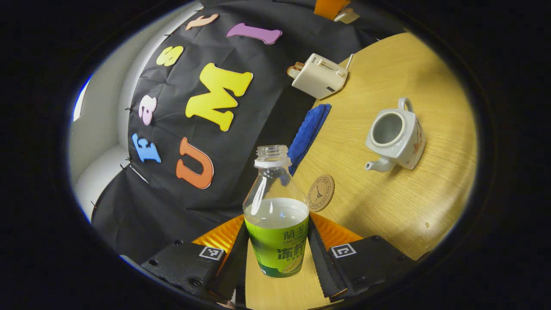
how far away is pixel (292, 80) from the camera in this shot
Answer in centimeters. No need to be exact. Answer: 52 cm.
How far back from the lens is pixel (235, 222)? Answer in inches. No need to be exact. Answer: 4 in.
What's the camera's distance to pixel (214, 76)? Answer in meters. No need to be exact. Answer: 0.50 m.
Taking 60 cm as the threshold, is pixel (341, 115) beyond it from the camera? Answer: No.
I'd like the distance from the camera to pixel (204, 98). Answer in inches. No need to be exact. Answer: 22 in.
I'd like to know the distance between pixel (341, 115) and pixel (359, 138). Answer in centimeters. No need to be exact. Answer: 14 cm.
